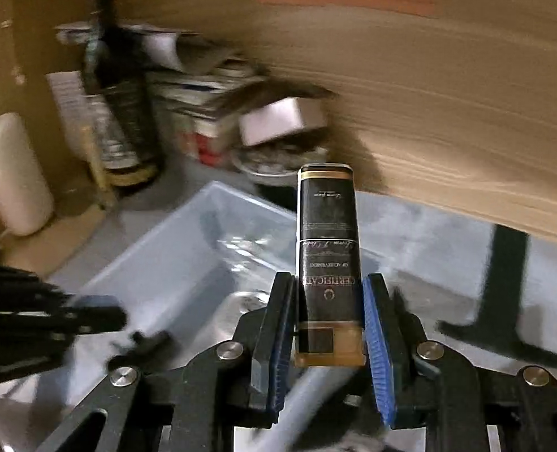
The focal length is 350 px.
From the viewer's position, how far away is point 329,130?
0.401 m

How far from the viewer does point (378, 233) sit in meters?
0.326

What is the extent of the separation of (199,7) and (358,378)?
46.4 centimetres

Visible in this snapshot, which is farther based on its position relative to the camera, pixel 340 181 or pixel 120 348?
pixel 120 348

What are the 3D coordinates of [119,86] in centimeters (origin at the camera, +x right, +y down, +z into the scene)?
(-15.8, -13.0, 29.4)

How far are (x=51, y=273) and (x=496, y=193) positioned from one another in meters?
0.501

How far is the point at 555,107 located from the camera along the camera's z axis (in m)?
0.238

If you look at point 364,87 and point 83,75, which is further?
point 364,87

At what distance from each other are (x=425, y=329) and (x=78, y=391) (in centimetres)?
28.0

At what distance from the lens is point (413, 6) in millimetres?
264

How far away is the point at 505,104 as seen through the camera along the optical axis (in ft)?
0.882

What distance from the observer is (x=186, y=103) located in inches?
13.42

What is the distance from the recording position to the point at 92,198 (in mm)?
432

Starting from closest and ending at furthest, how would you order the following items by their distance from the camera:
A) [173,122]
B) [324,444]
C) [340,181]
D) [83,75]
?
[340,181], [324,444], [83,75], [173,122]

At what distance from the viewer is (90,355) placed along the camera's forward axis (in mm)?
246

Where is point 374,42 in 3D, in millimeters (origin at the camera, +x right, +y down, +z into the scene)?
(94, -188, 310)

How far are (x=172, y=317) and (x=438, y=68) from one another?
33.6cm

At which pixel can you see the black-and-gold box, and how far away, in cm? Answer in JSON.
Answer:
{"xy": [327, 261], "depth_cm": 12.2}
